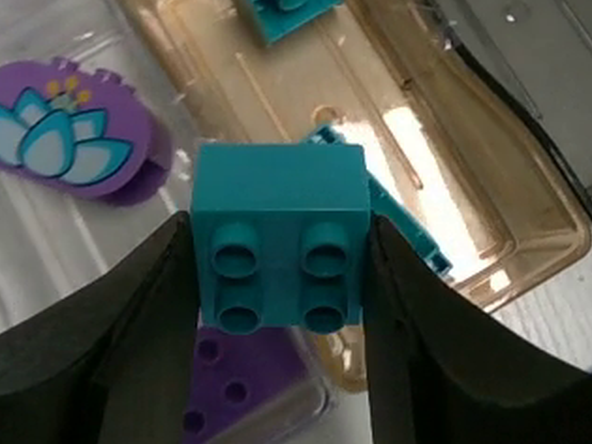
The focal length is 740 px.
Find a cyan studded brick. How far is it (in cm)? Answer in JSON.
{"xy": [280, 215], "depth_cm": 12.7}
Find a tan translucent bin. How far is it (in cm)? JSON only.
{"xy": [203, 38], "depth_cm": 28.0}
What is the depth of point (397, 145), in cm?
27.0
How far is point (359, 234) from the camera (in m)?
0.131
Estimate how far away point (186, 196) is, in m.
0.269
